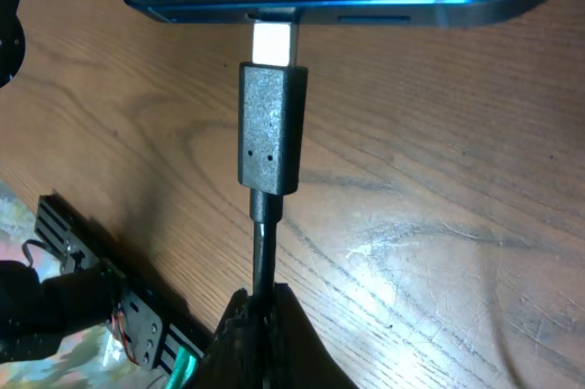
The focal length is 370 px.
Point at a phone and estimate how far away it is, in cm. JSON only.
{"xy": [441, 6], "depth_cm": 4.7}
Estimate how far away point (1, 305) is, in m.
0.292
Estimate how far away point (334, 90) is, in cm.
26.0
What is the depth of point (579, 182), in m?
0.183
